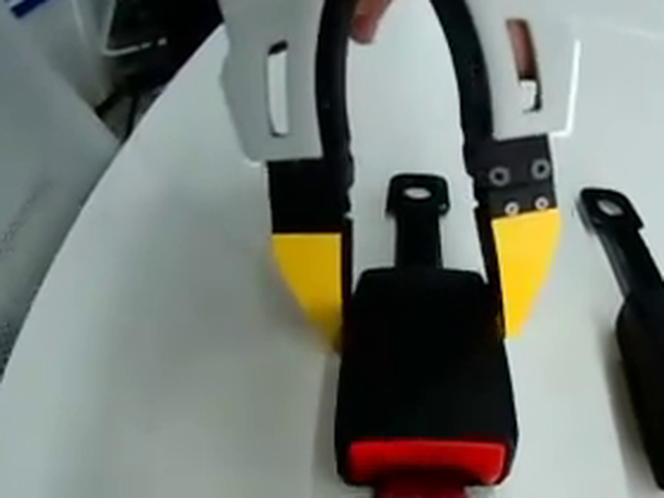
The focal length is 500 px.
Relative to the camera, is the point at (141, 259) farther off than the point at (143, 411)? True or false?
True.
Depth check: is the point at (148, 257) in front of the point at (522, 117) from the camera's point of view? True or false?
False.
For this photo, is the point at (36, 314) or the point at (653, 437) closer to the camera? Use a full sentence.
Measured from the camera, the closer of the point at (36, 314) and the point at (653, 437) is the point at (653, 437).
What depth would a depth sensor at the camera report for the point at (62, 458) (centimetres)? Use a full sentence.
In this image, the depth of the point at (62, 458) is roughly 15.6cm.
